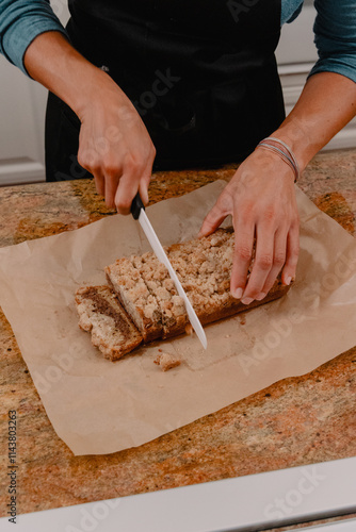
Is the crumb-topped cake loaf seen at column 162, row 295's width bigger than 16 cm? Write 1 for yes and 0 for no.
0
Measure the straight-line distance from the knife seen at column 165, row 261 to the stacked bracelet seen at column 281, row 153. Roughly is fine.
18 cm
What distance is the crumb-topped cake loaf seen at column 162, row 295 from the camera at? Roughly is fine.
91 cm
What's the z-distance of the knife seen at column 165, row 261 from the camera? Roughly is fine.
91 cm
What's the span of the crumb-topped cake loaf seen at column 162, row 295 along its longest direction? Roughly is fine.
23 cm
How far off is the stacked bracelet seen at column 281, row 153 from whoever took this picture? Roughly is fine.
94 cm
